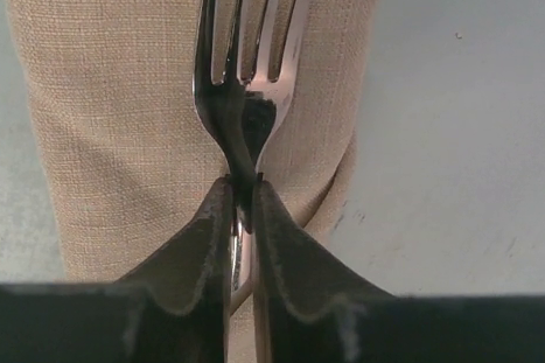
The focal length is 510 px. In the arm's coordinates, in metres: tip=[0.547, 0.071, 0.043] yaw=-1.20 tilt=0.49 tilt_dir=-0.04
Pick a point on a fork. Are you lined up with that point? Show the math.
Fork: pixel (242, 102)
Going straight down, the gripper lands at: (233, 163)
Offset right in the image ≈ 0.001 m
Offset up in the image ≈ 0.024 m
Image right, in the arm's axes = (cos(yaw), sin(yaw)) = (cos(-1.20), sin(-1.20)) = (0.362, -0.932)
Image up, in the arm's axes = (-sin(yaw), cos(yaw)) = (0.932, 0.362)
Move = offset right × image right + offset up × image up = 0.001 × (0.362, -0.932) + 0.024 × (0.932, 0.362) = (0.023, 0.008) m
Goal = tip + move = (0.547, 0.071) + (0.023, 0.008) = (0.570, 0.079) m
Length of the move = √(0.023² + 0.008²) = 0.024 m
Lined up (within 0.02 m)? 0.024 ≥ 0.02, so no
